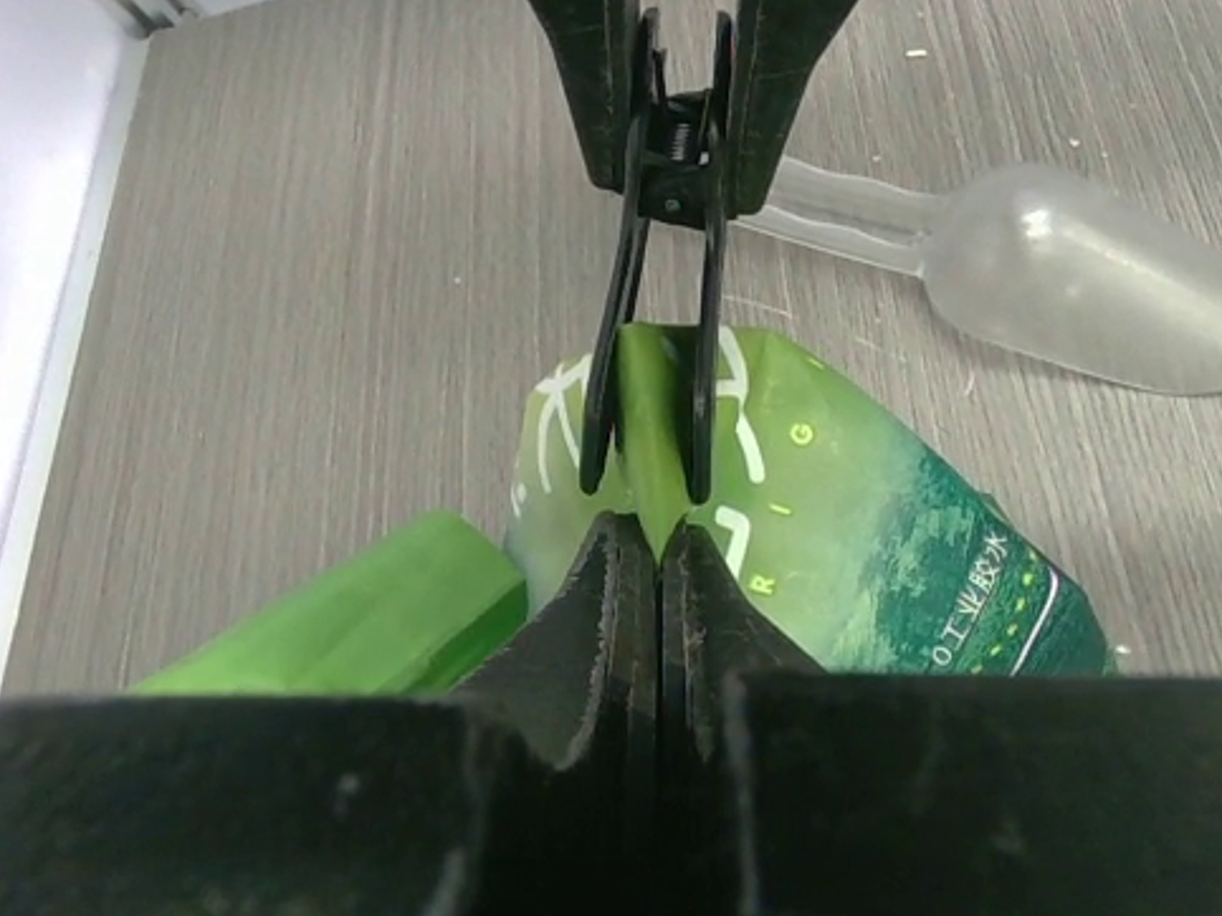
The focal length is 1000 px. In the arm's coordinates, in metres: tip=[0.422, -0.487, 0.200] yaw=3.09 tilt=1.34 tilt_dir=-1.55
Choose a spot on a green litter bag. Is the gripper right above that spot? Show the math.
Green litter bag: at (891, 570)
Spot straight below the gripper: (839, 722)
Offset right in the image ~ 0.032 m
Offset up in the image ~ 0.004 m
Image right, in the arm's axes = (cos(yaw), sin(yaw)) = (cos(3.09), sin(3.09)) = (-0.999, 0.052)
Image up, in the arm's axes = (-sin(yaw), cos(yaw)) = (-0.052, -0.999)
Move = offset right * image right + offset up * image up = 0.032 * (-0.999, 0.052) + 0.004 * (-0.052, -0.999) = (-0.032, -0.002) m
New position = tip + move = (0.422, -0.487) + (-0.032, -0.002) = (0.390, -0.489) m
Length of the move = sqrt((-0.032)**2 + (-0.002)**2) = 0.032 m
Lined up (within 0.02 m)? 0.032 >= 0.02, so no
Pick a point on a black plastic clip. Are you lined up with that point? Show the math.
Black plastic clip: at (679, 132)
Spot straight below the gripper: (839, 722)
Offset right in the image ~ 0.012 m (as if seen from straight overhead; perspective puts the point's pixel left of the landing spot)
Offset up in the image ~ 0.056 m
Image right, in the arm's axes = (cos(yaw), sin(yaw)) = (cos(3.09), sin(3.09)) = (-0.999, 0.052)
Image up, in the arm's axes = (-sin(yaw), cos(yaw)) = (-0.052, -0.999)
Move = offset right * image right + offset up * image up = 0.012 * (-0.999, 0.052) + 0.056 * (-0.052, -0.999) = (-0.015, -0.055) m
New position = tip + move = (0.422, -0.487) + (-0.015, -0.055) = (0.407, -0.542) m
Length of the move = sqrt((-0.015)**2 + (-0.055)**2) = 0.057 m
Lined up (within 0.02 m)? 0.057 >= 0.02, so no
